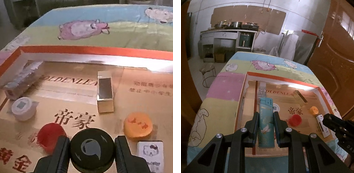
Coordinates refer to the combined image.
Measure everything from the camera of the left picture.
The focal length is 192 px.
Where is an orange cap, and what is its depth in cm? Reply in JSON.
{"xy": [137, 124], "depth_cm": 18.5}
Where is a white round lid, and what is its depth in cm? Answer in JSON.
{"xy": [23, 108], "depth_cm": 22.3}
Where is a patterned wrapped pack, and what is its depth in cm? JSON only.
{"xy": [23, 81], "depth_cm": 25.6}
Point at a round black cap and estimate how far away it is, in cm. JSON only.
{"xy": [92, 153], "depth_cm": 11.2}
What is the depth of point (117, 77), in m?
0.263
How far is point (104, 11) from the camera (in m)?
0.483
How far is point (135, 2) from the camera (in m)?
1.570
